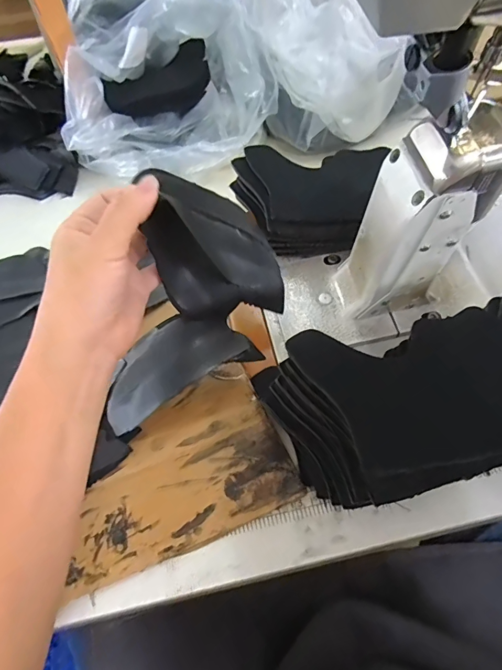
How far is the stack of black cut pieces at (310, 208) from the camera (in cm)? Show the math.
Opposite edges: (230, 187), (374, 187)
Physical span ≈ 14.5 cm
Span in the image = 374 - 230 = 144 px
Focal length ≈ 400 px
Depth = focal length * physical span / span in the image = 400 * 14.5 / 144 = 40.3 cm
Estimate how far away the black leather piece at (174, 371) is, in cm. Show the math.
Opposite edges: (107, 419), (249, 340)
Physical span ≈ 13.9 cm
Span in the image = sqrt((249 - 107)^2 + (419 - 340)^2) = 162 px
Depth = focal length * physical span / span in the image = 400 * 13.9 / 162 = 34.3 cm
